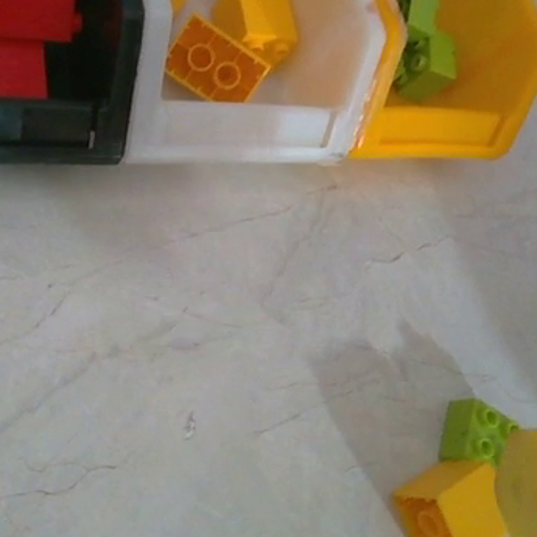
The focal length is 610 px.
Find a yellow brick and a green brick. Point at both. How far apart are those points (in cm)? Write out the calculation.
Yellow brick: pixel (251, 13), depth ≈ 32.1 cm
Green brick: pixel (477, 430), depth ≈ 30.8 cm
Offset in the image plane ≈ 24.4 cm
Depth offset = 32.1 − 30.8 = 1.3 cm
Straight-line distance = √(offset in the image plane² + depth offset²) = √(24.4² + 1.3²) = 24.4 cm
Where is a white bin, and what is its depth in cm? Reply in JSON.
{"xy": [304, 115], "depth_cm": 29.8}
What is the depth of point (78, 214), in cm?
28.6
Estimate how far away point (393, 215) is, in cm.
36.0
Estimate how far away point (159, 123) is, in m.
0.267
